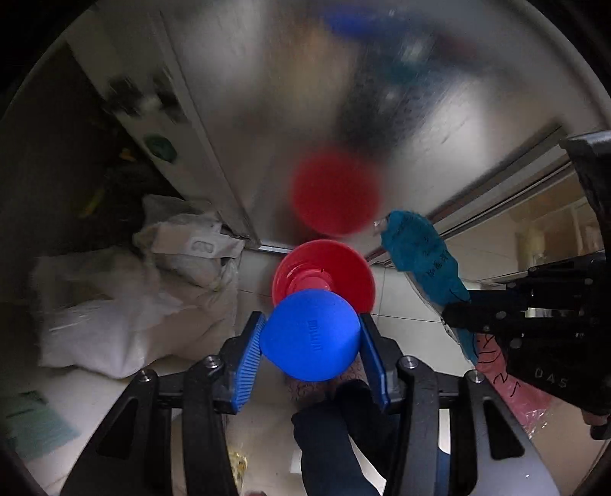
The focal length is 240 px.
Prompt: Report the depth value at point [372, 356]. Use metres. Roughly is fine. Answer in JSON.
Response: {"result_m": 0.08}

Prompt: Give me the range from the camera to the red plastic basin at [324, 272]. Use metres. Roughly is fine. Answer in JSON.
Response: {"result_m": 0.60}

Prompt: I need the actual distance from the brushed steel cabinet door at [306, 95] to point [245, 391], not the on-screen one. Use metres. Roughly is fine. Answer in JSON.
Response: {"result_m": 0.20}

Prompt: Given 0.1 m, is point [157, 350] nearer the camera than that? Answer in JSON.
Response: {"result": false}

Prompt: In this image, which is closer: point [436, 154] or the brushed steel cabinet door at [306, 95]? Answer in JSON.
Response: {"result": "brushed steel cabinet door at [306, 95]"}

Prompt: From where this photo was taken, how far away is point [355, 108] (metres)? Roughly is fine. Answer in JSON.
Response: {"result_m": 0.17}

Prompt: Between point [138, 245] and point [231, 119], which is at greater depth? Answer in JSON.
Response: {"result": "point [138, 245]"}

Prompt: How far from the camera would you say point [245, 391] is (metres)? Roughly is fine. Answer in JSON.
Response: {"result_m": 0.07}

